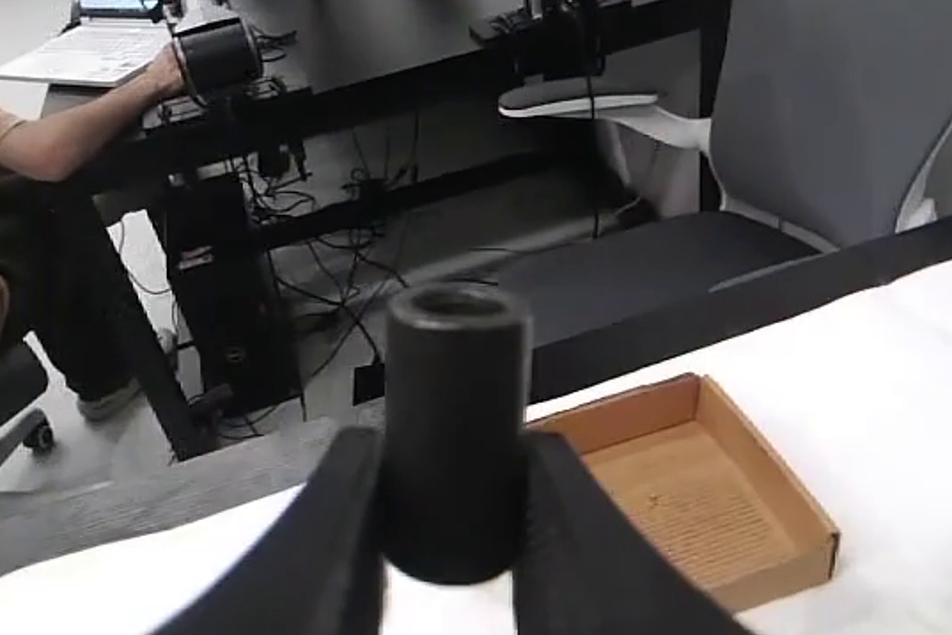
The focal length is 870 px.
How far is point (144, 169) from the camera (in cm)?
131.6
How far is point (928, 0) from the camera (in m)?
0.958
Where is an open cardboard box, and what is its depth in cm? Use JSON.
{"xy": [777, 492], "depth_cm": 54.4}
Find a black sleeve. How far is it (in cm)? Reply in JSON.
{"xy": [454, 405], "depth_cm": 10.2}
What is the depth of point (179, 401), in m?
1.561
